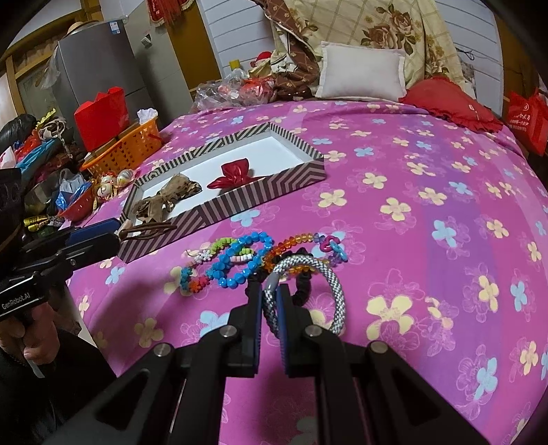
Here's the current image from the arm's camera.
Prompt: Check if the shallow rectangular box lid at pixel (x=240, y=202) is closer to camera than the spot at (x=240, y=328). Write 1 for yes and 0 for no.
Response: 0

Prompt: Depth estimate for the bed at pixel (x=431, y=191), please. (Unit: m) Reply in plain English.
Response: About 0.241m.

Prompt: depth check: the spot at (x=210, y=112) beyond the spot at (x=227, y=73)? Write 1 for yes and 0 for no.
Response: 0

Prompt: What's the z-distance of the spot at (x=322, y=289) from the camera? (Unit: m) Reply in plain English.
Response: It's roughly 0.182m from the lens.

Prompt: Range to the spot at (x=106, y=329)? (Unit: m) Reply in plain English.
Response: About 0.182m from the camera.

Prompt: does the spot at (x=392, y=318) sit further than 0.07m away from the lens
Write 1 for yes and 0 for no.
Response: 1

